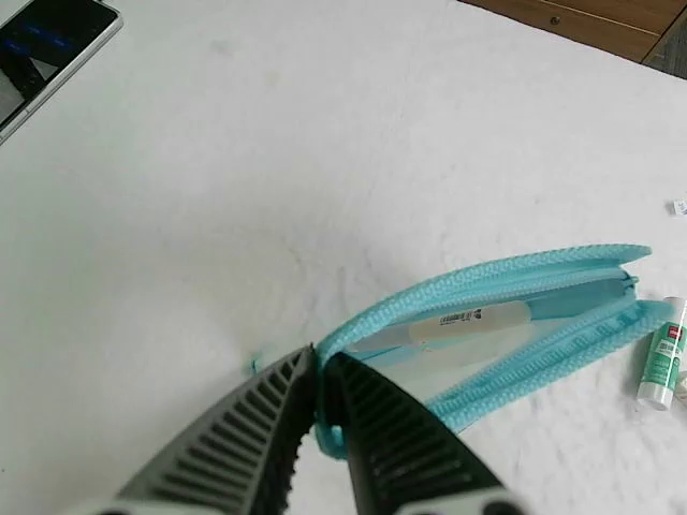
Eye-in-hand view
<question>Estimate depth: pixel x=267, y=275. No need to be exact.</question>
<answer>I'd estimate 36 cm.</answer>
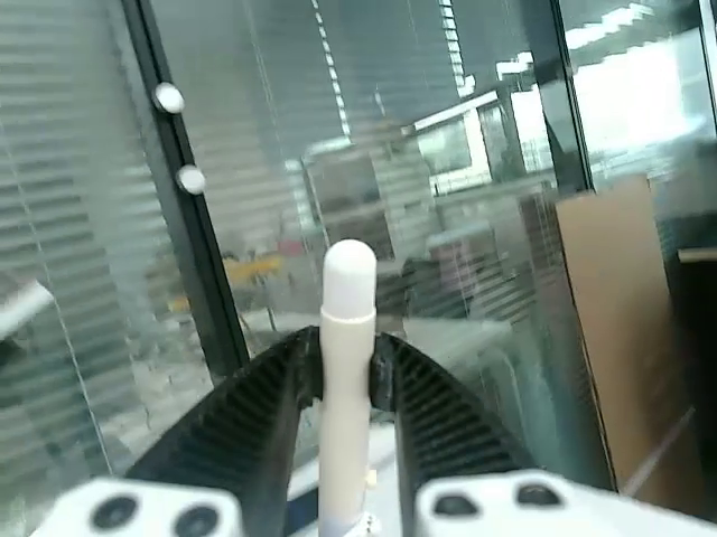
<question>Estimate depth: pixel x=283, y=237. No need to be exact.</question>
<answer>I'd estimate 83 cm.</answer>
